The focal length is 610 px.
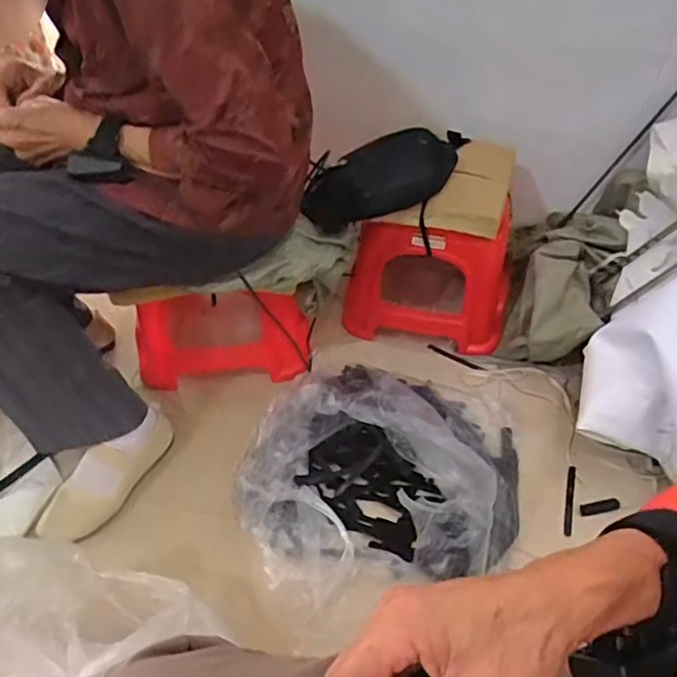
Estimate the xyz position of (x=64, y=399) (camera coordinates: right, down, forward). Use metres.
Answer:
(-0.380, 0.085, 0.852)

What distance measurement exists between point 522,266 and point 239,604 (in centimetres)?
84.7

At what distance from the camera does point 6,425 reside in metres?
0.96

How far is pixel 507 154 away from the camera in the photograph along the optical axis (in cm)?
129.4

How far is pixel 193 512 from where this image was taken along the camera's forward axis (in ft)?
3.09

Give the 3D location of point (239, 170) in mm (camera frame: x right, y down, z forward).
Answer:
(-117, -198, 727)

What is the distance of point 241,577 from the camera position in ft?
2.80

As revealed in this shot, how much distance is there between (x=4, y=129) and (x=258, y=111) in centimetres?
32.7

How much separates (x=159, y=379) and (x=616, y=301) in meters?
0.86

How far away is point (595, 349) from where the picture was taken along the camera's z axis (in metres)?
0.98

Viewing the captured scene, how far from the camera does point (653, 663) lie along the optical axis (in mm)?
295

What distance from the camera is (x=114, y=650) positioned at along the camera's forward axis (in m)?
0.56

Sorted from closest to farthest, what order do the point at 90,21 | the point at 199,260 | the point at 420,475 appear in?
the point at 90,21 < the point at 199,260 < the point at 420,475

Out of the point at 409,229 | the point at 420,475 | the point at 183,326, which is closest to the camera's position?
the point at 420,475

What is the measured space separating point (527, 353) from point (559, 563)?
0.94 metres

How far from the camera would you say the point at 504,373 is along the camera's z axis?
3.807 ft

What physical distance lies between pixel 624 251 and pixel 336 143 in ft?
2.28

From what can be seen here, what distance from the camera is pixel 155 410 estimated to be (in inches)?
39.26

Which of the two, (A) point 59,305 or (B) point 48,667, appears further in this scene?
(A) point 59,305

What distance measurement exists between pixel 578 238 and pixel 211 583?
942 millimetres

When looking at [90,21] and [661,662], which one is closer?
[661,662]

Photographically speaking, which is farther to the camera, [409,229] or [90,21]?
[409,229]

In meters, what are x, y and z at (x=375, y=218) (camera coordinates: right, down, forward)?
(0.065, -0.208, 1.059)
